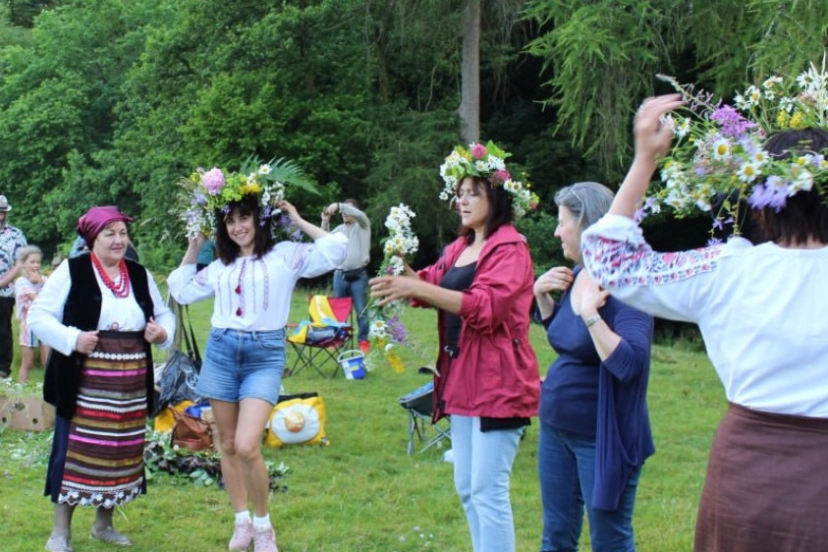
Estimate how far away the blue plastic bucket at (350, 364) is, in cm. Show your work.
Edges: (352, 349), (352, 380)
Actual span ≈ 32.2 cm
Span in the image = 380 − 349 = 31 px
Focal length ≈ 1010 px
Distance = focal length × actual span ÷ span in the image = 1010 × 32.2 ÷ 31 = 1049.1 cm
